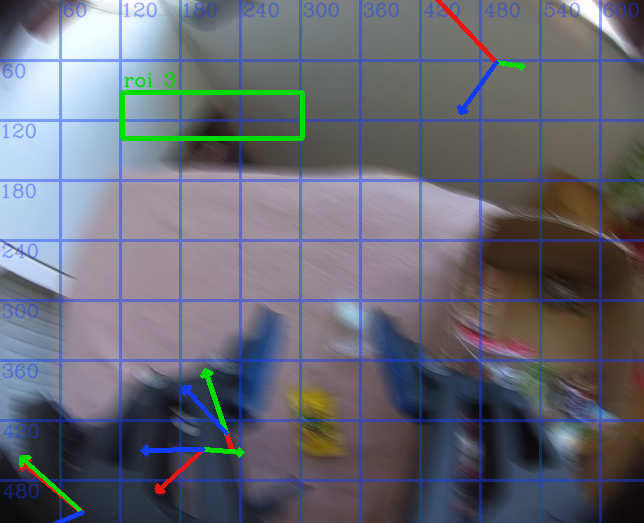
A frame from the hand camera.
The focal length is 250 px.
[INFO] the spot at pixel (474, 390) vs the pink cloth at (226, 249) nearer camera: The spot at pixel (474, 390).
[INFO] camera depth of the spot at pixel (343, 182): 0.210 meters.
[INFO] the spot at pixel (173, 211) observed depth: 0.248 meters.
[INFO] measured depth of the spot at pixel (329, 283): 0.178 meters.
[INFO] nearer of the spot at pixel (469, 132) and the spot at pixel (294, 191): The spot at pixel (294, 191).
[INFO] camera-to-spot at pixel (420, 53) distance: 0.330 meters.
